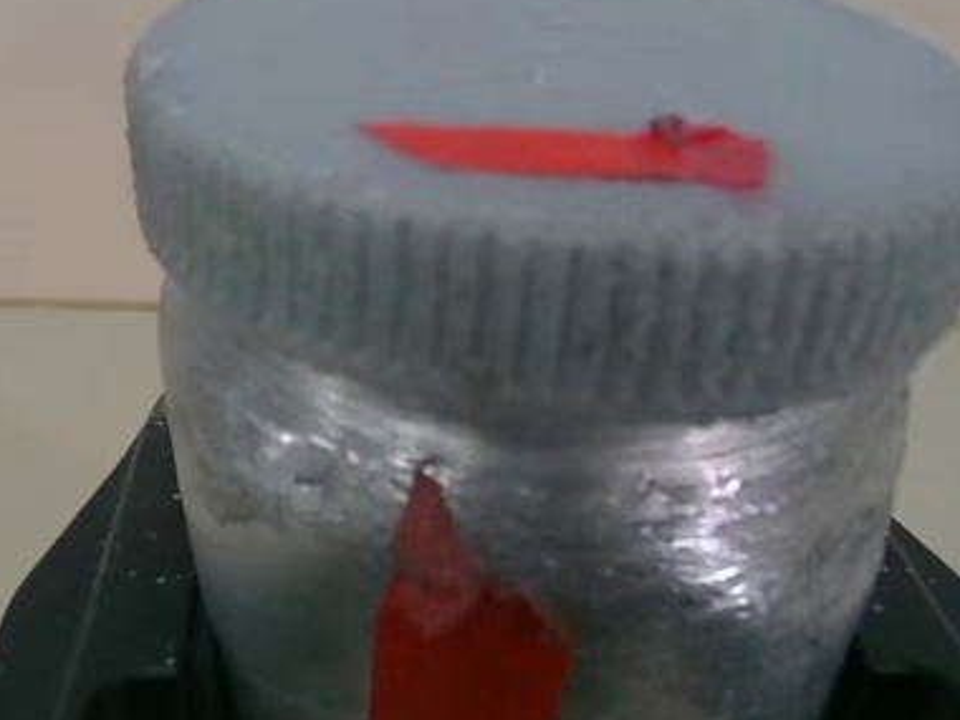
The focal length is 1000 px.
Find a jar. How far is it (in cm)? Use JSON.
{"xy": [630, 453], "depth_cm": 5.2}
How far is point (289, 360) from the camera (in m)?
0.054
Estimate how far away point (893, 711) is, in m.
0.061
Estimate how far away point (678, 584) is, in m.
0.054
